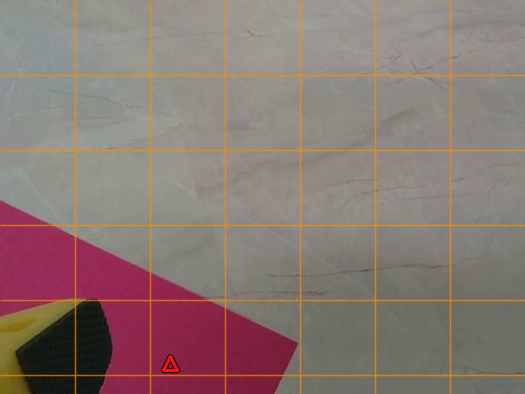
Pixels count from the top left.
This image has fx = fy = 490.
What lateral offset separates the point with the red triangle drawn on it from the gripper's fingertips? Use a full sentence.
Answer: Roughly 2.1in to the left for the point with the red triangle drawn on it.
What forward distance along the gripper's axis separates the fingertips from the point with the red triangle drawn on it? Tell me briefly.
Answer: Approx. 1.5in.
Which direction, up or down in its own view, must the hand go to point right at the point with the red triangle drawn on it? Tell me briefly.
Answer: Down, in the camera frame.
